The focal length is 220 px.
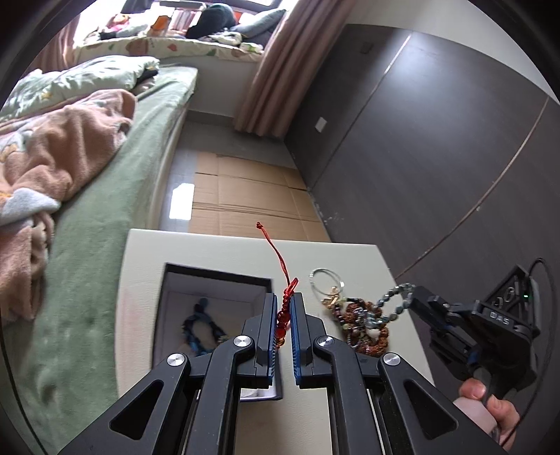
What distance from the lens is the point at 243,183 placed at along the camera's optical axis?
3.622ft

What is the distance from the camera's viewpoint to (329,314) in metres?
0.277

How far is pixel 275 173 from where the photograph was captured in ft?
4.224

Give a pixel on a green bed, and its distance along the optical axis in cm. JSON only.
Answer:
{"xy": [116, 196], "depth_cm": 24.6}

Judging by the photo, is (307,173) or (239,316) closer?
(239,316)

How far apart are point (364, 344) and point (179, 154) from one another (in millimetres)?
1245

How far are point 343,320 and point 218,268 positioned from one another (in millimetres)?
174

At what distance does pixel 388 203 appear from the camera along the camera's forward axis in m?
0.770

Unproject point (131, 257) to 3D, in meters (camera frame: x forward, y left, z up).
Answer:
(0.208, 0.176, -0.016)

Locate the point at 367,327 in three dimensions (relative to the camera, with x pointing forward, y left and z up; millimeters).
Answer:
(256, -114, -112)

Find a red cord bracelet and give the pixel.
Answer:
(284, 308)

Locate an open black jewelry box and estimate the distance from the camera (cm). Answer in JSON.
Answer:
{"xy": [196, 277], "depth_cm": 18.5}

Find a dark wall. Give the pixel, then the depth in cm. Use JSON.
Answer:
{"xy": [438, 140], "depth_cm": 54.6}

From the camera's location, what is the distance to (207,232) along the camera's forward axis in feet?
2.702

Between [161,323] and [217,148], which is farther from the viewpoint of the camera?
[217,148]

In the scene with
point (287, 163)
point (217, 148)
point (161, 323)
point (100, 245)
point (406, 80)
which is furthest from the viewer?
point (287, 163)

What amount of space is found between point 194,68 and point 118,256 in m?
1.354

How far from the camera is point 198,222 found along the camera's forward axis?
838 millimetres

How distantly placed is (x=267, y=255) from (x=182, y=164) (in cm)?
98.9

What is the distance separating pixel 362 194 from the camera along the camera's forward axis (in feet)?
2.940

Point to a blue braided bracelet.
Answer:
(200, 326)

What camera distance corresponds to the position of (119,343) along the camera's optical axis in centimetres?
14.8
